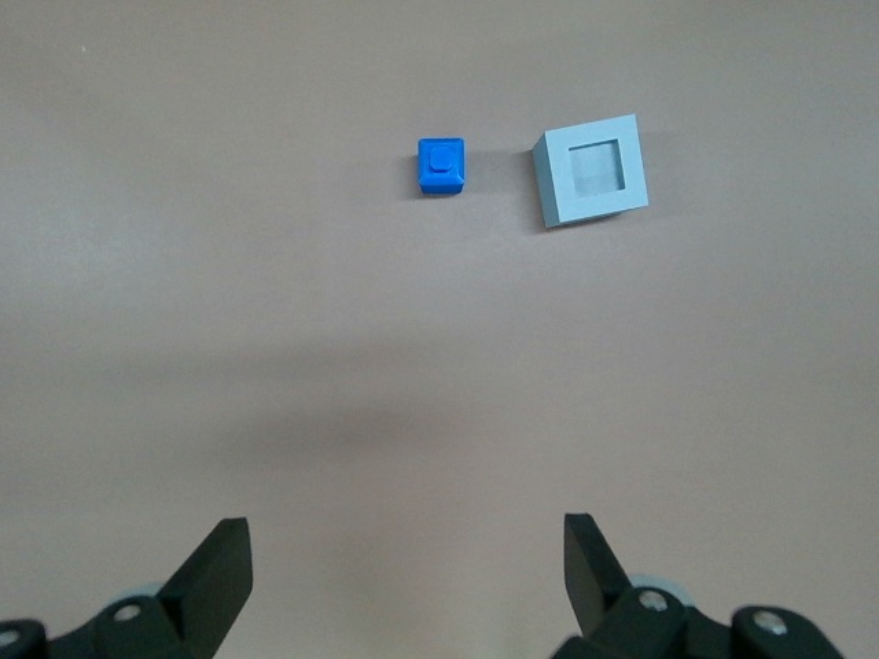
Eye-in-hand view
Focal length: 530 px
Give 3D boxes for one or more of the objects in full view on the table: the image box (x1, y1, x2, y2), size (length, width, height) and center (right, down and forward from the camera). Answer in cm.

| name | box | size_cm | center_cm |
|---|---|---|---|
| blue toy block | [533, 115, 648, 228] | [9.9, 9.2, 8.0] | [15.2, -16.0, 55.7] |
| blue toy block | [419, 137, 466, 195] | [5.2, 4.7, 6.6] | [0.4, -17.2, 56.6] |

